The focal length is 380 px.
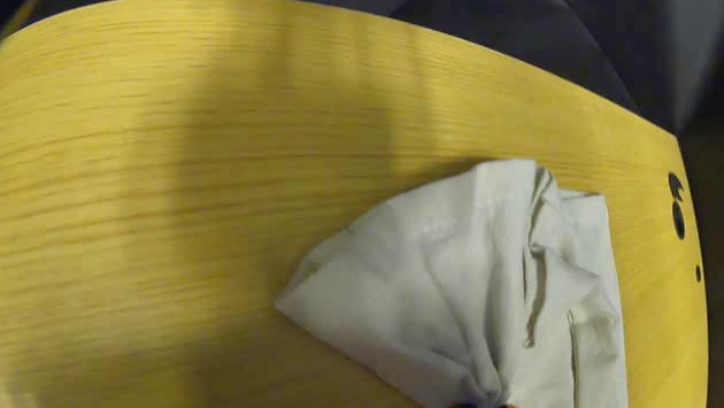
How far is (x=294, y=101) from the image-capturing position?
0.441 feet

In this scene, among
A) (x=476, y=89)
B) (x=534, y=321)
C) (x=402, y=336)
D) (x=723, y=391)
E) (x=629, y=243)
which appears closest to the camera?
(x=402, y=336)

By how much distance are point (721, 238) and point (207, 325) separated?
0.640 m

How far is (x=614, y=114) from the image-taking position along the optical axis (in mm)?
290

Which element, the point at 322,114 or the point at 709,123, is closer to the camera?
the point at 322,114

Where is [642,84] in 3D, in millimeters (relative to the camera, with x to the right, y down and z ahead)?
(420, -242, 435)

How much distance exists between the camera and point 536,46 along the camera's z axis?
485 mm

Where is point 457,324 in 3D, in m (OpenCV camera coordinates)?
(0.035, 0.053, 0.130)

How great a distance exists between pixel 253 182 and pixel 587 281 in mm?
170

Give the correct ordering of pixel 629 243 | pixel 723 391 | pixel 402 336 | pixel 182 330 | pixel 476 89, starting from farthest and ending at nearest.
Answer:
pixel 723 391, pixel 629 243, pixel 476 89, pixel 402 336, pixel 182 330

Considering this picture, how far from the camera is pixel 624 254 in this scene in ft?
0.763

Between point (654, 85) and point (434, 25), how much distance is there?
1.190 ft

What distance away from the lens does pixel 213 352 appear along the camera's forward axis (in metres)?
0.101

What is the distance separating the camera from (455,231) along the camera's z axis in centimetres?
14.1

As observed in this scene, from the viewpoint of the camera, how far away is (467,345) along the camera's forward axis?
12.9 centimetres

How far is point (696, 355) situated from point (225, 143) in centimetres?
60.7

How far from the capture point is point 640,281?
0.795 feet

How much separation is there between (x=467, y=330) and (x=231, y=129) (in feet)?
0.399

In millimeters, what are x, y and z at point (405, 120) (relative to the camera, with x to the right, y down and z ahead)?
(17, -42, 157)

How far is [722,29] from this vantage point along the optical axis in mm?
285

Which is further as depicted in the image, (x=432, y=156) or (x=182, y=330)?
(x=432, y=156)

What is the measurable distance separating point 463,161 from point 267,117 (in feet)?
0.305
